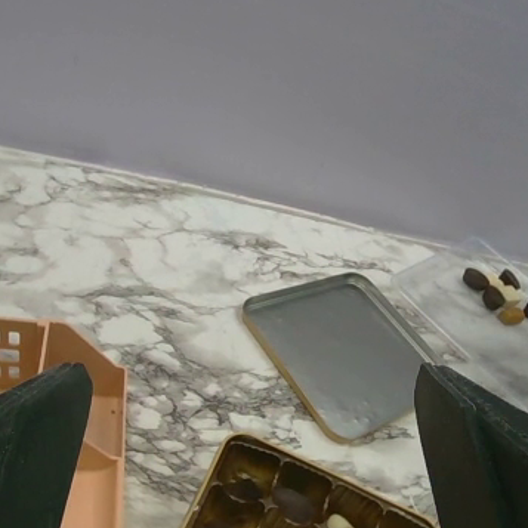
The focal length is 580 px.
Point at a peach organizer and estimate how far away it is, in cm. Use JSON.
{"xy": [0, 351], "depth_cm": 43.1}
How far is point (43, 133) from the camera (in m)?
0.69
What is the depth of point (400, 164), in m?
0.76
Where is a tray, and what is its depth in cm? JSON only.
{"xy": [336, 339], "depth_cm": 62.7}
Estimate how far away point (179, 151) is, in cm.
72.0
